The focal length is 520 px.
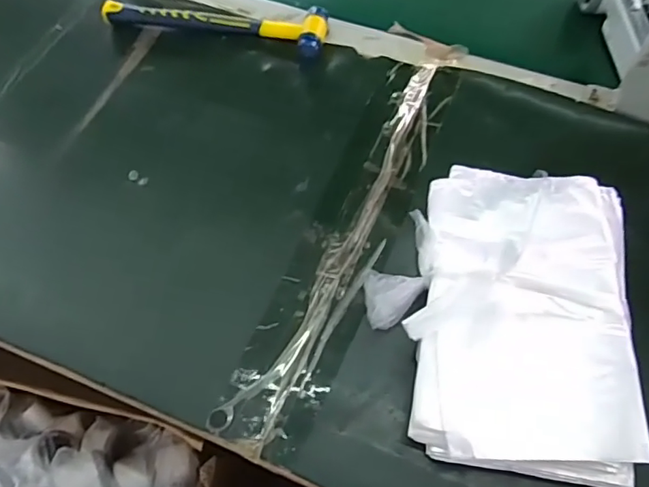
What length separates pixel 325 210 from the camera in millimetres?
471

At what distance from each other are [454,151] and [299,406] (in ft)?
0.874

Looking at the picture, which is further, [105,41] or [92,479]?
[92,479]

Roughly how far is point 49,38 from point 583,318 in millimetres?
614

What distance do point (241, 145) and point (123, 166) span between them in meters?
0.112

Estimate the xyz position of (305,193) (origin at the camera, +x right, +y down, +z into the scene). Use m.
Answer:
(-0.015, -0.045, 0.482)

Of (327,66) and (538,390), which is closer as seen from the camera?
(538,390)

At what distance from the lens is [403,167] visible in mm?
476

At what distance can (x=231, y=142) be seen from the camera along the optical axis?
0.514m

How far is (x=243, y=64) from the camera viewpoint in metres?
0.558

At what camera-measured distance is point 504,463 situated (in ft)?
1.131

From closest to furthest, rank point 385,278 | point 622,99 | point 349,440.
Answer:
1. point 349,440
2. point 385,278
3. point 622,99

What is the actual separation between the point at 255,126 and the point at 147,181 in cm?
11.5

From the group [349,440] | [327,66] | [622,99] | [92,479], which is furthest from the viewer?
[92,479]

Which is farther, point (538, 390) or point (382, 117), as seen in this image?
point (382, 117)

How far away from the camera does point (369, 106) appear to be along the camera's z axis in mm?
523

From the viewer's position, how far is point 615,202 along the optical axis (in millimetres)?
404

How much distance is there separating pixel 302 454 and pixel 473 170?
10.25 inches

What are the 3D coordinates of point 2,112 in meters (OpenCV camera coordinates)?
(-0.325, -0.133, 0.563)

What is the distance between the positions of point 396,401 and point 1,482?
0.610 meters

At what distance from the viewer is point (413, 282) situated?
402 millimetres

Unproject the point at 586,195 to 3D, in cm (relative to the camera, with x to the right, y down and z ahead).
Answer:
(21.1, -3.8, 40.4)

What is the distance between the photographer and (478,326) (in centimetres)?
35.5
